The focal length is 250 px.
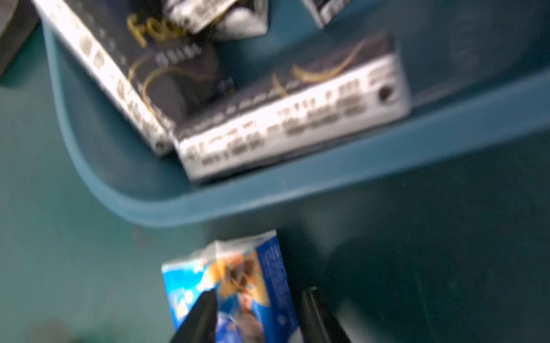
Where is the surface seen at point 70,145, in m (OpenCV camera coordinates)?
(-0.066, -0.008, 0.073)

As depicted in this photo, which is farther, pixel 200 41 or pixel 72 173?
pixel 72 173

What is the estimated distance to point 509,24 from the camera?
0.268 feet

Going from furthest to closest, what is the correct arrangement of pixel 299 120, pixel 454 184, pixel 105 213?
pixel 105 213 > pixel 454 184 > pixel 299 120

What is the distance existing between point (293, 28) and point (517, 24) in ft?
0.233

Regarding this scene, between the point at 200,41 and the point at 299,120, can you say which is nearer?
the point at 299,120

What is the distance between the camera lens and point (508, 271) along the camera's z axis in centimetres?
8.6

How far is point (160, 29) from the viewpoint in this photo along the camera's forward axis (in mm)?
84

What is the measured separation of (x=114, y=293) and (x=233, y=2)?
190 millimetres

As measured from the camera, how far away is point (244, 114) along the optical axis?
71 millimetres

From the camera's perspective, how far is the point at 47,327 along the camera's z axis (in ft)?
0.685

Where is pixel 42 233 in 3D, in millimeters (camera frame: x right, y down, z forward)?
(-221, 55, 213)

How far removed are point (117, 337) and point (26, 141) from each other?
0.210 meters

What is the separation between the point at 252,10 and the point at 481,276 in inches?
4.70

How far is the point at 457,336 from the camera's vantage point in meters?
0.091

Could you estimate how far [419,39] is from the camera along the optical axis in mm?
91

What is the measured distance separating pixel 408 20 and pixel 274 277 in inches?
3.85

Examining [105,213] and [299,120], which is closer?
[299,120]

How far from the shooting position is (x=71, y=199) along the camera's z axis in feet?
0.631

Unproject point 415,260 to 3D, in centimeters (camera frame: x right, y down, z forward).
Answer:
(5.0, 3.0, 9.5)

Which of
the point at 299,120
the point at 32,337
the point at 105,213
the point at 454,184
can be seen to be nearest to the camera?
the point at 299,120

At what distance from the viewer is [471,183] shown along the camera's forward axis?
89 mm

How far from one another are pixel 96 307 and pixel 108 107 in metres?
0.170
